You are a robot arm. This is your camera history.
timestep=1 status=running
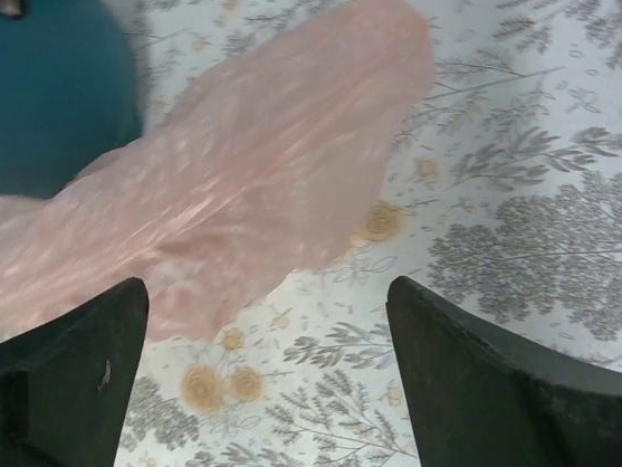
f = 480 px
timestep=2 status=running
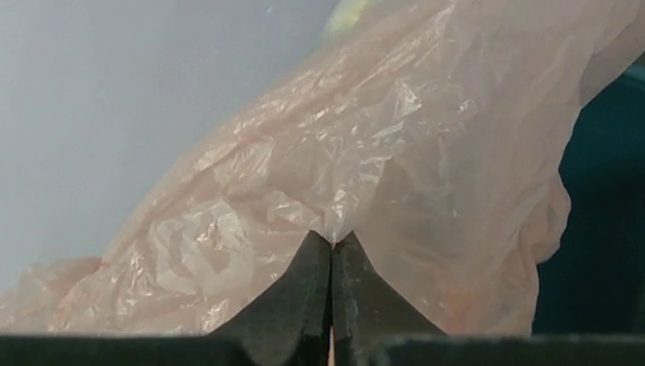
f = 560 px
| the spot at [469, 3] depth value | 169 millimetres |
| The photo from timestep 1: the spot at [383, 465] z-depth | 370 millimetres |
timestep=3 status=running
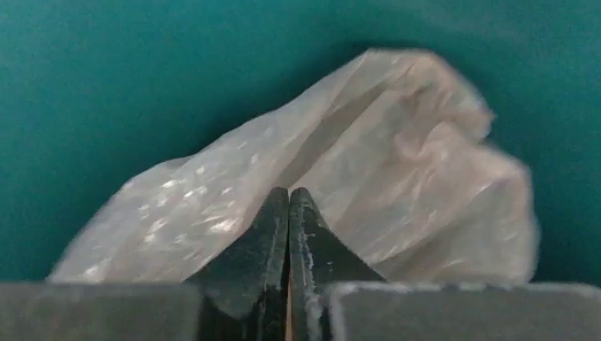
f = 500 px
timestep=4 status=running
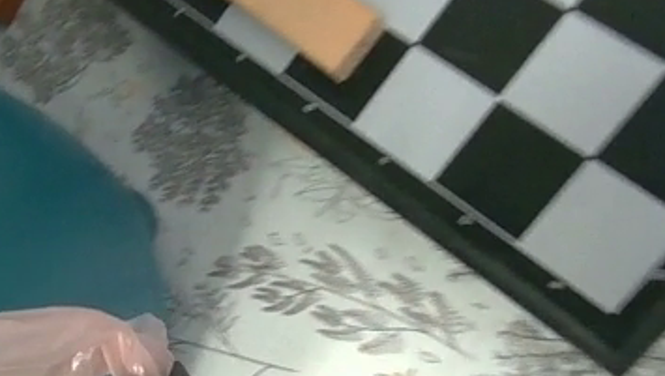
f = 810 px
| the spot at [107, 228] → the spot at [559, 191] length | 151 millimetres |
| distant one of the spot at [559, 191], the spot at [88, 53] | the spot at [88, 53] |
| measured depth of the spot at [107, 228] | 277 millimetres |
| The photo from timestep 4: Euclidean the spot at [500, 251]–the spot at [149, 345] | 181 millimetres |
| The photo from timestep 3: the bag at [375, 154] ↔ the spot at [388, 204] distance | 15 millimetres |
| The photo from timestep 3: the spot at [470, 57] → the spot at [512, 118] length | 25 millimetres |
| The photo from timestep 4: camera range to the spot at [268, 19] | 308 millimetres |
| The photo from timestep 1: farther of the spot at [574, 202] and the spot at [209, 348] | the spot at [209, 348] |
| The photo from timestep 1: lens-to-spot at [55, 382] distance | 82 millimetres |
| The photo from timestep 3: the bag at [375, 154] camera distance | 141 millimetres |
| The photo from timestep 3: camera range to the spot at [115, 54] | 134 millimetres |
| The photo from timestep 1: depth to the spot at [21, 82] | 267 millimetres |
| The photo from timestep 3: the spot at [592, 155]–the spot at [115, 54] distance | 137 millimetres |
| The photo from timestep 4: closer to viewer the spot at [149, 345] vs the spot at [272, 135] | the spot at [149, 345] |
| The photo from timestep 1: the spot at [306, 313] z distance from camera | 379 millimetres |
